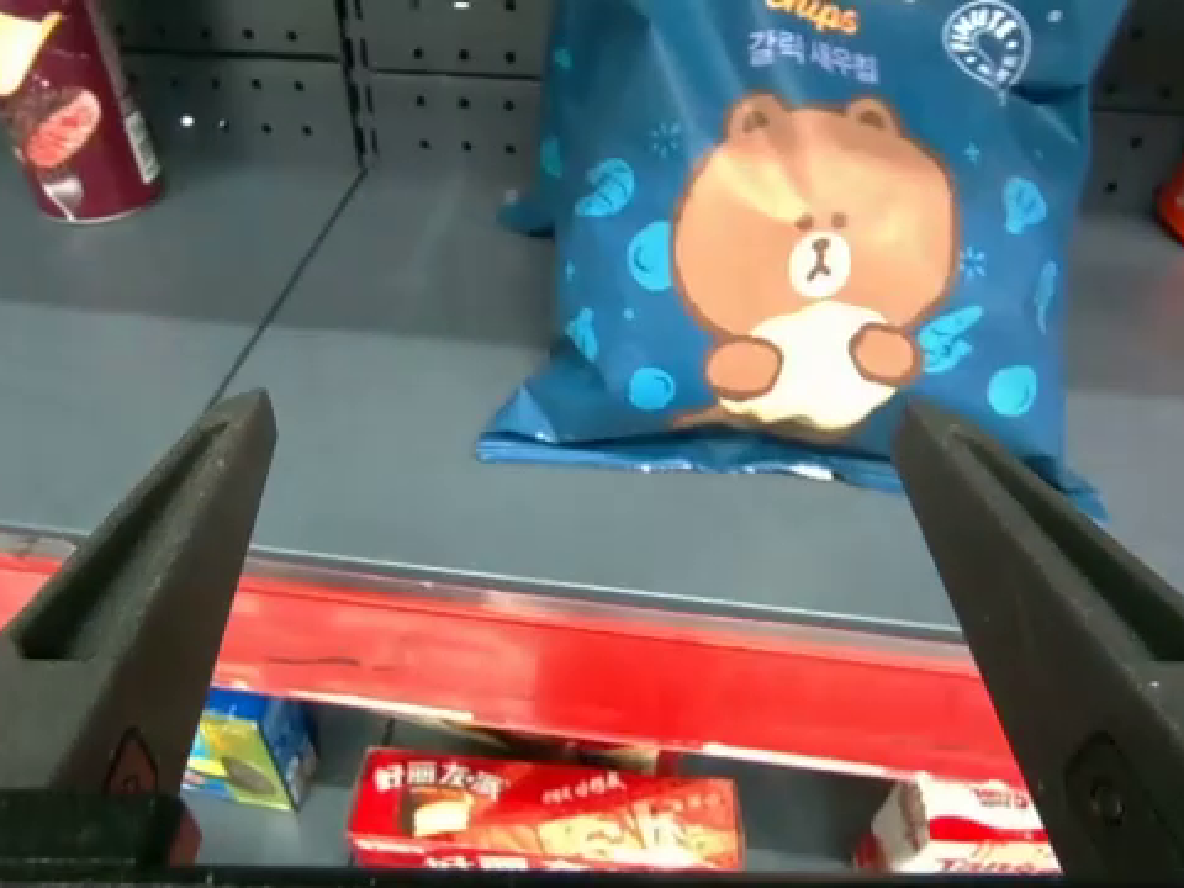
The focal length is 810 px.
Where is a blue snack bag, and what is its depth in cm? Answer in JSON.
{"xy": [807, 250], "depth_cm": 24.2}
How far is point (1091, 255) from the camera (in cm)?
41.1
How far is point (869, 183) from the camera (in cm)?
23.8
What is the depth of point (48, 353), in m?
0.341
